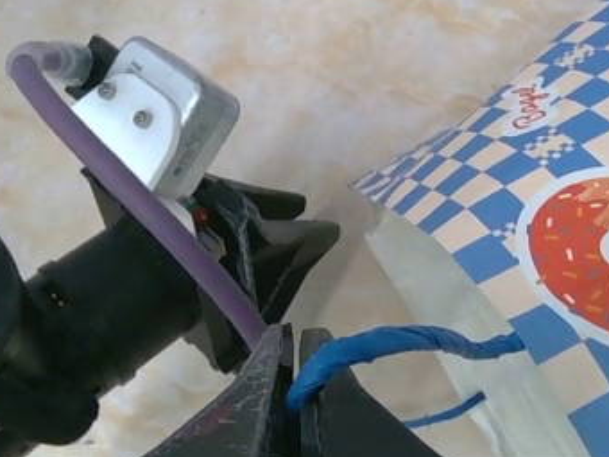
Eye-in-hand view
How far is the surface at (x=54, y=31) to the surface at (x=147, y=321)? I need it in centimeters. About 29.9 centimeters
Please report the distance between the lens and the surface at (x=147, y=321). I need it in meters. About 0.265 meters
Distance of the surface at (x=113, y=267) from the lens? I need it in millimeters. About 260 millimeters
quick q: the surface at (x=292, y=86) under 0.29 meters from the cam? No
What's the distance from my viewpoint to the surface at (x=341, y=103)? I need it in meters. About 0.423 meters
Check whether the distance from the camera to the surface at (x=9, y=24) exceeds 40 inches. No
